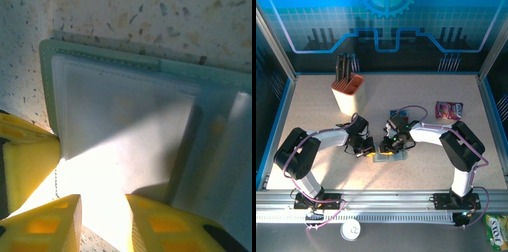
In this camera frame, is the pocket at pixel column 125, row 120 above or below where the gripper is pointing, i.e. should it move up or down?

up

Guess how far the pocket at pixel column 125, row 120 is from the lens. [inches] Round it. Say it as you would aloud.

three inches

